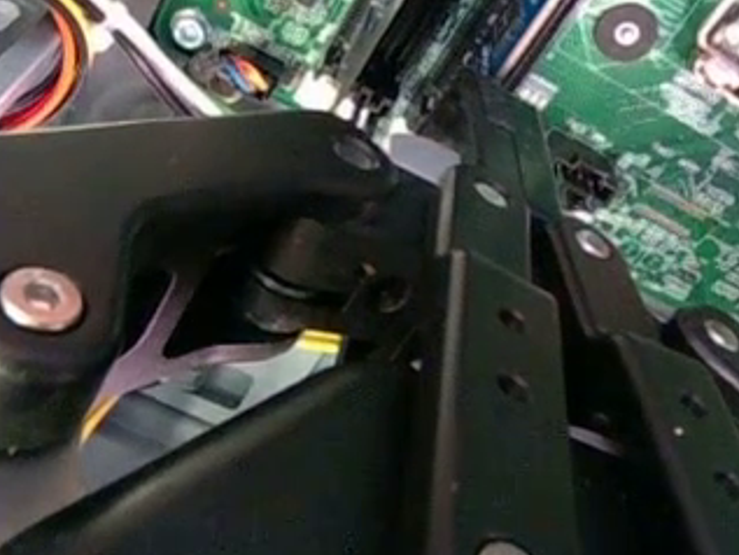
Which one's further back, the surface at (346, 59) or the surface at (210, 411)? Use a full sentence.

In terms of distance to the camera, between the surface at (346, 59) and the surface at (210, 411) the larger belongs to the surface at (210, 411).

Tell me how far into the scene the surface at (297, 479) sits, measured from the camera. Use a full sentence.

The surface at (297, 479) appears at a camera distance of 7.5 cm.

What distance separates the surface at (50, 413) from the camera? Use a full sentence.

The surface at (50, 413) has a depth from the camera of 7.5 cm.

